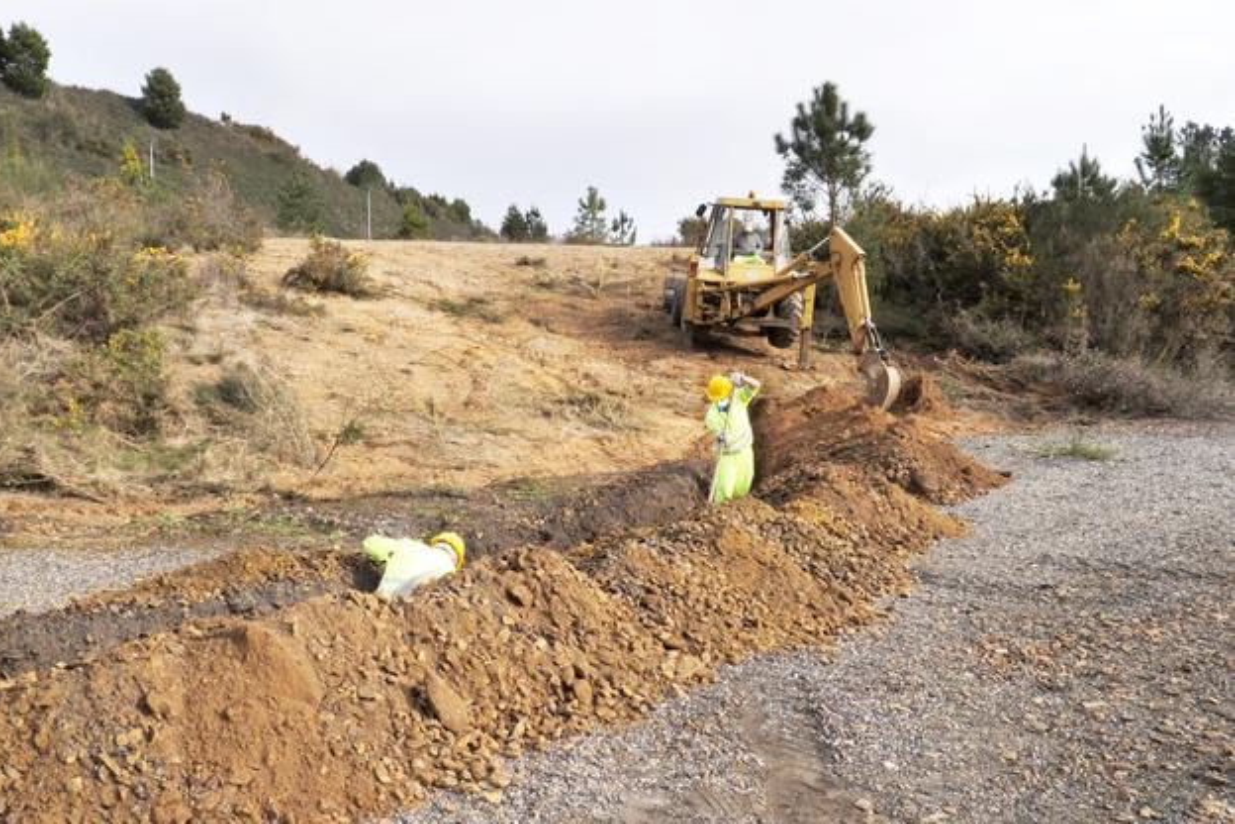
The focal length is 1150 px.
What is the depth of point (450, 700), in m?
4.461
